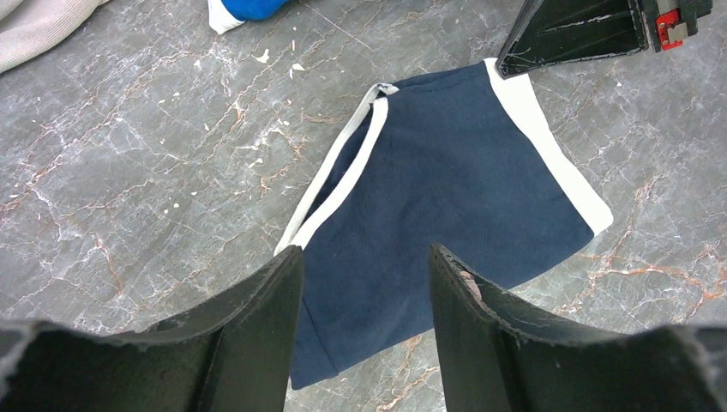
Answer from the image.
find the forward offset of the fabric located at [39, 21] from the fingertips along the approach axis
Report lengths in centimeters. Reply in plain English.

Something like 16.7 cm.

Horizontal alignment with the fabric located at [39, 21] requires moving which way, left or right? Reply in plain English.

That's left.

How close are the fingertips to the navy cloth located at [458, 189], distance-wise? Report lengths in centimeters. Reply in plain English.

Something like 11.6 cm.

